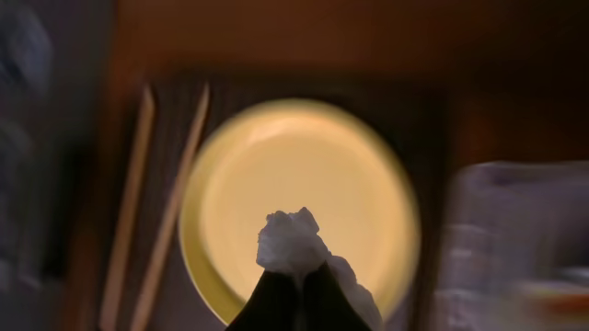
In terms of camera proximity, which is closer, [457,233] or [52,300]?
[457,233]

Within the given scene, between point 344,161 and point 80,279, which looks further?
point 80,279

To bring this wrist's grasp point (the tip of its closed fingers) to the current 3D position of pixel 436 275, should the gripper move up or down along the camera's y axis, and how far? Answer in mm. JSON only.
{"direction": "down", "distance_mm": 44}

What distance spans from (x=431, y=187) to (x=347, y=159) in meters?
0.06

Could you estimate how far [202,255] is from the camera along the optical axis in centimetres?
26.6

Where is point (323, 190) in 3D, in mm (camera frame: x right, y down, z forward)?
(26, 22, 242)

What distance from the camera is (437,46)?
8.83 inches

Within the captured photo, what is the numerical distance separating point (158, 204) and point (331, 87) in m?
0.20

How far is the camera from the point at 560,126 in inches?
7.75

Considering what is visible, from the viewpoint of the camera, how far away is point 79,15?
0.31 meters

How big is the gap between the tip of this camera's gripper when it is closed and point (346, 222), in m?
0.15

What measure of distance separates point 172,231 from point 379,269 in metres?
0.19

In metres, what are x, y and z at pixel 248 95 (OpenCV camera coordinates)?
(-0.040, -0.063, 0.271)

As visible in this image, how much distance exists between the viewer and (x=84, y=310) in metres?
0.32

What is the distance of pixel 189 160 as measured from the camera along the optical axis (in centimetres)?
28.5

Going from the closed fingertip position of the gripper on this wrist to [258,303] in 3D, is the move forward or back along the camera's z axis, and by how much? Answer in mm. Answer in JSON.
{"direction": "back", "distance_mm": 32}

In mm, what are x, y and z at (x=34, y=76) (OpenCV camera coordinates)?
(-242, -82, 279)

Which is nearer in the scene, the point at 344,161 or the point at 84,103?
the point at 344,161

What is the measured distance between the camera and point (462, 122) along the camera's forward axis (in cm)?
21.5

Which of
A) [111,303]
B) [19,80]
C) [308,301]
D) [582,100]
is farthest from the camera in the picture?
[111,303]

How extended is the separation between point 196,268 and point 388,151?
18.9 cm

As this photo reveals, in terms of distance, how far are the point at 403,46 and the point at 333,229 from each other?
0.505 ft

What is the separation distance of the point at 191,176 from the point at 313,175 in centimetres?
10.7

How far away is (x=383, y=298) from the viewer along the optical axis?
8.32 inches

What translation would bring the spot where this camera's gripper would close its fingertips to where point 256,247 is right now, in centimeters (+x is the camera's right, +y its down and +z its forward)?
(-3.0, 3.7, 16.3)

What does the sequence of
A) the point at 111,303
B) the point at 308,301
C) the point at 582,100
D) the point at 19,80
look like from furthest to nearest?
1. the point at 111,303
2. the point at 19,80
3. the point at 582,100
4. the point at 308,301

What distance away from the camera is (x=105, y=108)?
1.082 feet
